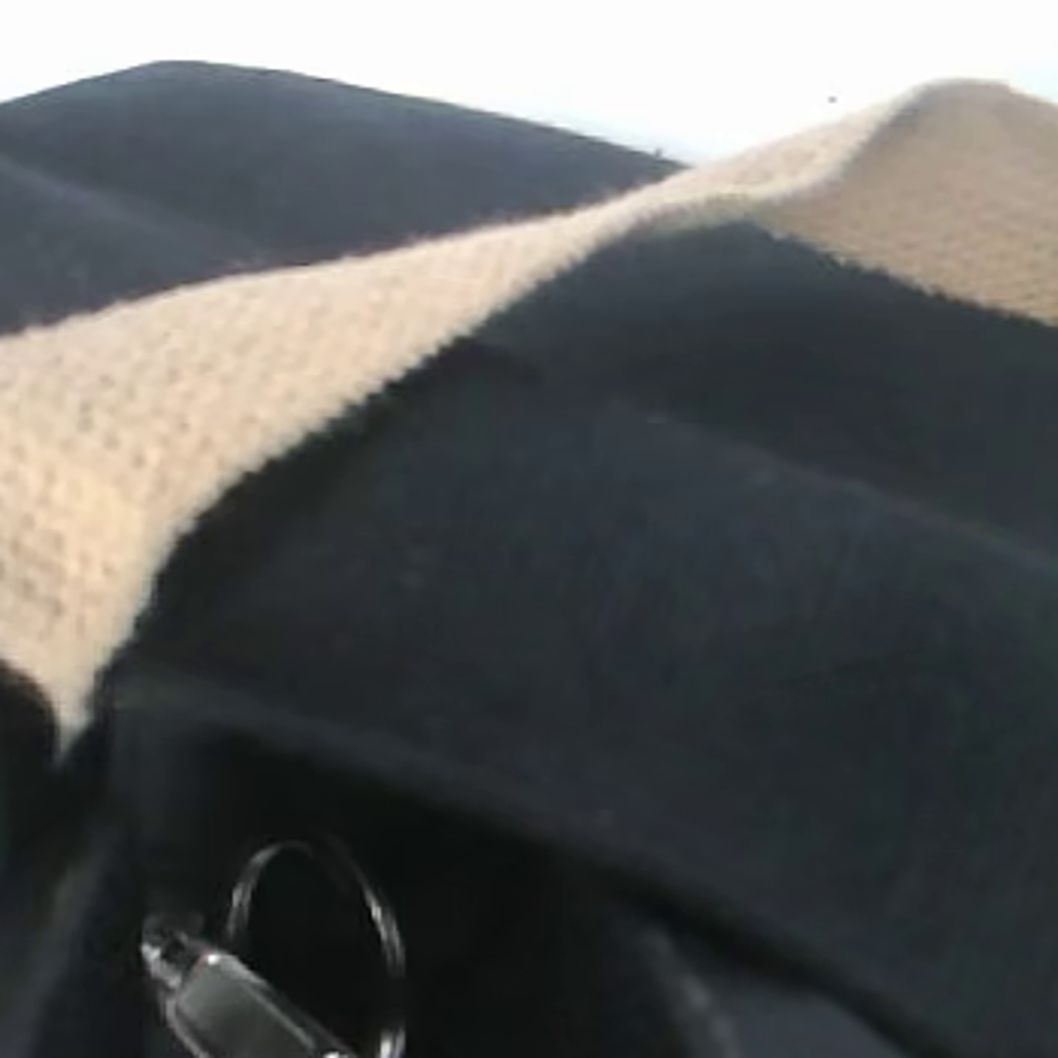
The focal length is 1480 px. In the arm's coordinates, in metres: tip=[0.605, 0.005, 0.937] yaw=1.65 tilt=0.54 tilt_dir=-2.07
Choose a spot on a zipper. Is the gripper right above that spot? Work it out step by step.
Zipper: at (300, 1044)
Going straight down, the gripper lands at: (348, 920)
Offset right in the picture ≈ 0.002 m
Offset up in the picture ≈ -0.006 m
Picture right, in the arm's axes = (cos(yaw), sin(yaw)) = (cos(1.65), sin(1.65)) = (-0.079, 0.997)
Picture up, in the arm's axes = (-sin(yaw), cos(yaw)) = (-0.997, -0.079)
Move = offset right * picture right + offset up * picture up = 0.002 * (-0.079, 0.997) + (-0.006) * (-0.997, -0.079) = (0.006, 0.002) m
New position = tip + move = (0.605, 0.005) + (0.006, 0.002) = (0.611, 0.007) m
Length of the move = sqrt(0.006^2 + 0.002^2) = 0.006 m
Lined up (within 0.02 m)? 0.006 < 0.02, so yes
